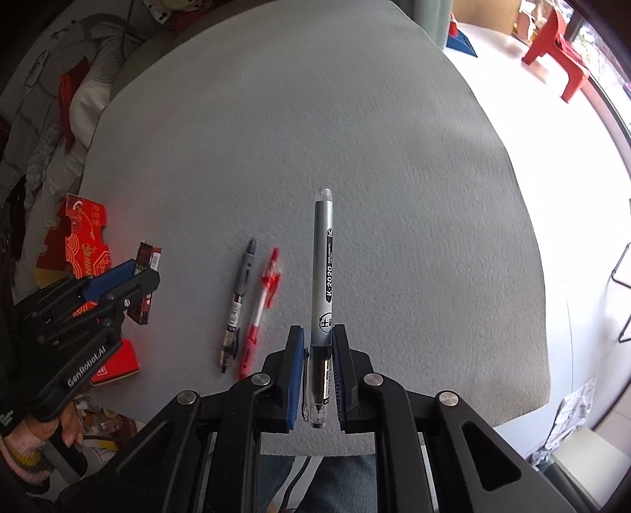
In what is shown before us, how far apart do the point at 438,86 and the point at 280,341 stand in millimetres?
339

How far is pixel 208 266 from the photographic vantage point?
243mm

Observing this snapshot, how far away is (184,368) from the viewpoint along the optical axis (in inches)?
9.58

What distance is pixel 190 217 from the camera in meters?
0.253

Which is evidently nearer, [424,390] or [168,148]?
[424,390]

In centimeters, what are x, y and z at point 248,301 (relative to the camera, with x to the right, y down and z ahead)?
(-6.7, 3.0, 23.1)

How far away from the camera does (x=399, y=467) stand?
4.0 centimetres

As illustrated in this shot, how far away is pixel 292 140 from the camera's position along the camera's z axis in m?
0.234

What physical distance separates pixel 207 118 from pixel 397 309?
33.1 cm

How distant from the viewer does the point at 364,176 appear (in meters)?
0.217

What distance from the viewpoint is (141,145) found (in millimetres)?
291

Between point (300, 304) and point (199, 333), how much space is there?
0.122m

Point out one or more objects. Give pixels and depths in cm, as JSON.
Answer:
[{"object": "silver pen", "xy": [323, 272], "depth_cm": 11.5}]

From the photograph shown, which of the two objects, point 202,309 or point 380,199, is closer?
point 380,199

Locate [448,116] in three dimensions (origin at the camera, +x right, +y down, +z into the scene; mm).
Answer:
(144, -169, 203)

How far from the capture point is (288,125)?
23.7 cm

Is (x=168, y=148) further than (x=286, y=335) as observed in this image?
Yes

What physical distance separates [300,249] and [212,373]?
0.166 metres
